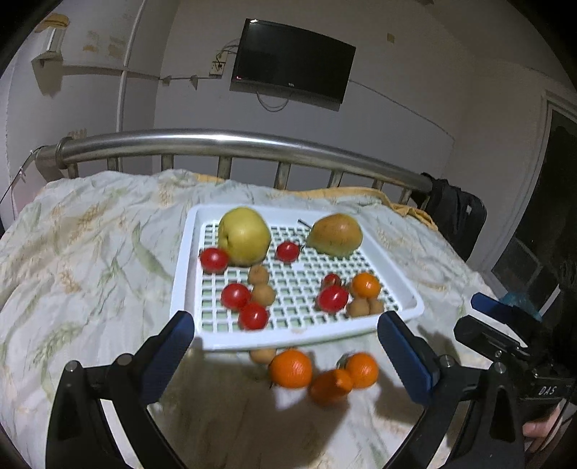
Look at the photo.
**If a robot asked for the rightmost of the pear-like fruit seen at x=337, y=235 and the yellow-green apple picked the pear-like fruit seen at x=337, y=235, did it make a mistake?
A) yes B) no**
B

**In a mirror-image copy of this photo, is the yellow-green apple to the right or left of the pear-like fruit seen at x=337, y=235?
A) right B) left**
A

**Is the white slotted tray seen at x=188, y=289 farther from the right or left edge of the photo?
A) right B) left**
A

